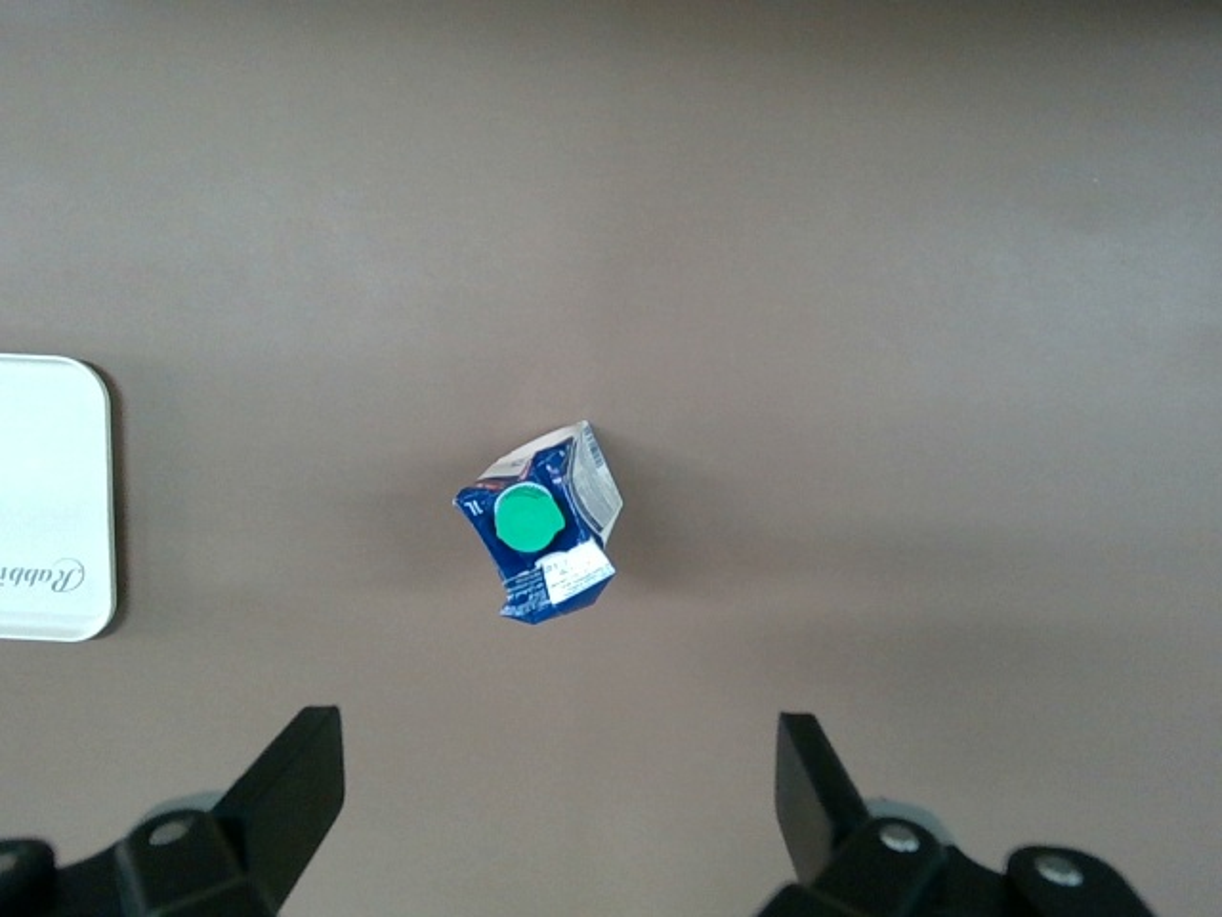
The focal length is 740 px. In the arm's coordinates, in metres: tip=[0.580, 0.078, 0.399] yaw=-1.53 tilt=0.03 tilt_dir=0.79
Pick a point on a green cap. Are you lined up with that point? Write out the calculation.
Green cap: pixel (527, 516)
Spot straight below the gripper: (607, 501)
Gap right in the image ≈ -0.038 m
Gap up in the image ≈ 0.010 m (measured parallel to the ground, though from here the point appears below the landing spot)
Image right, in the arm's axes = (cos(yaw), sin(yaw)) = (cos(-1.53), sin(-1.53)) = (0.041, -0.999)
Image up, in the arm's axes = (-sin(yaw), cos(yaw)) = (0.999, 0.041)
Move = gap right · image right + gap up · image up = -0.038 · (0.041, -0.999) + 0.010 · (0.999, 0.041) = (0.008, 0.038) m
New position = tip + move = (0.580, 0.078) + (0.008, 0.038) = (0.588, 0.116) m
Length of the move = √(0.008² + 0.038²) = 0.039 m
Lined up (within 0.02 m)? 0.039 ≥ 0.02, so no
